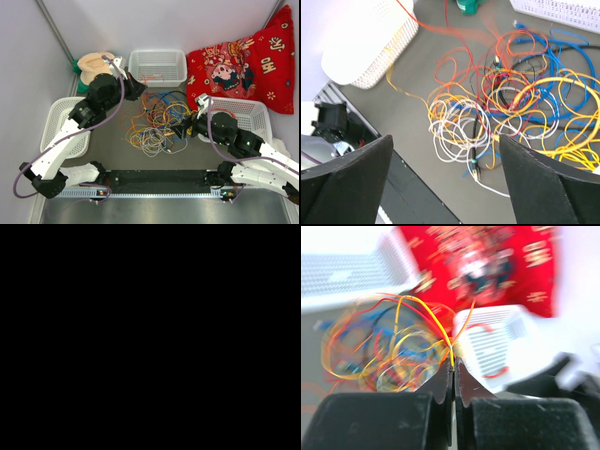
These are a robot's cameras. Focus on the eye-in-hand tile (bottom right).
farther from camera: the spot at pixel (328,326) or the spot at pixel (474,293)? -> The spot at pixel (474,293)
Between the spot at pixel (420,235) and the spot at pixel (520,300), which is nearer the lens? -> The spot at pixel (420,235)
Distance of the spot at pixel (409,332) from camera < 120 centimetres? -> Yep
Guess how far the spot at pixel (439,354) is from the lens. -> 58.9 centimetres
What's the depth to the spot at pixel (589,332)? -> 65.1 centimetres
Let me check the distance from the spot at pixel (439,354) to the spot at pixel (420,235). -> 39.0 centimetres
